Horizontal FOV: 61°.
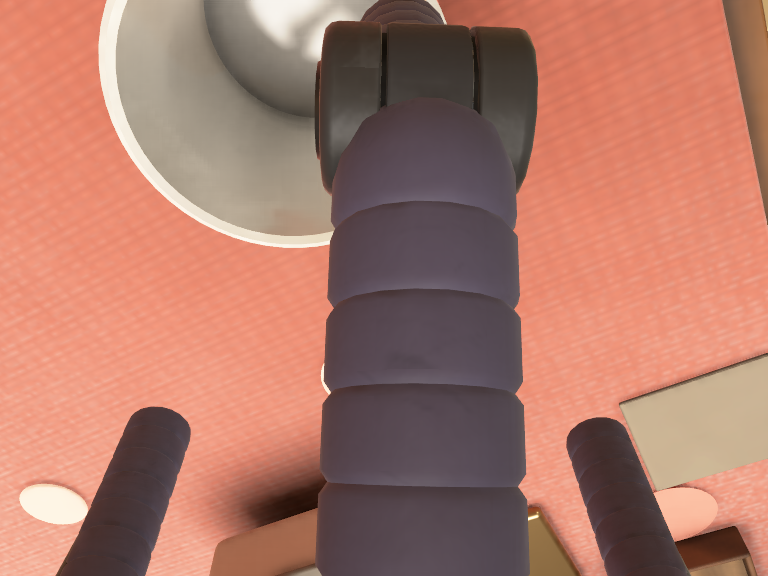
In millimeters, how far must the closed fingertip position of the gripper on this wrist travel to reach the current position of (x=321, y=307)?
195

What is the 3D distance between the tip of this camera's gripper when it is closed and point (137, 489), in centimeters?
5.6

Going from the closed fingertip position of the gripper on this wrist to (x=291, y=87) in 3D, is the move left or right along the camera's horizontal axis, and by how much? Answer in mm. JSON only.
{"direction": "left", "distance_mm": 36}

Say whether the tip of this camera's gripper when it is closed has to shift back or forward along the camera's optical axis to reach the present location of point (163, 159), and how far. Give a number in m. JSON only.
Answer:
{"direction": "forward", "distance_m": 0.051}

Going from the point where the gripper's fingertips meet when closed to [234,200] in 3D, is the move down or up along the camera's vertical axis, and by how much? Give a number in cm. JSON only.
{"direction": "up", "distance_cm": 3.6}

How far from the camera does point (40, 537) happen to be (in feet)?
1.425

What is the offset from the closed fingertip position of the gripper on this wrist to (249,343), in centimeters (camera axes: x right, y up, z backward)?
(-7.0, -2.0, -20.6)

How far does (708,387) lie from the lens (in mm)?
352

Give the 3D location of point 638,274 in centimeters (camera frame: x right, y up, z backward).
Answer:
(12.3, 0.7, -31.2)

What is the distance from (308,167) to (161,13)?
0.213 ft

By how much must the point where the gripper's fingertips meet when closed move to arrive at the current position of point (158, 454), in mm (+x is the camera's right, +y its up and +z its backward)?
(-46, -25, -1)

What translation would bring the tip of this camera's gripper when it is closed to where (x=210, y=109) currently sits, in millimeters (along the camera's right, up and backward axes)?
(-60, 70, -91)

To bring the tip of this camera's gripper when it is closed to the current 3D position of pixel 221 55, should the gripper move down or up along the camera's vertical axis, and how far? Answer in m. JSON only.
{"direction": "up", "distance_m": 0.097}

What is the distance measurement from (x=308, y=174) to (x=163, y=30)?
0.062m

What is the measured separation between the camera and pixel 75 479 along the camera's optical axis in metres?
0.400

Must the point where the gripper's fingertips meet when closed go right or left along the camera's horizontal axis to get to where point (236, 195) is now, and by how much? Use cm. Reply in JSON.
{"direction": "left", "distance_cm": 4.6}

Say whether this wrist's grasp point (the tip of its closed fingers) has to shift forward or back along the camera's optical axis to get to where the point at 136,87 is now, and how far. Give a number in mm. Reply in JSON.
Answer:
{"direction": "forward", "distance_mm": 45}

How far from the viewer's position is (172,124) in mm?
194

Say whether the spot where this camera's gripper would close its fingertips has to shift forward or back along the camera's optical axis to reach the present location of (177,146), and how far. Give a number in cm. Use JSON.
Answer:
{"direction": "forward", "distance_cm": 6.1}

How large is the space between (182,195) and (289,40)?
0.093m
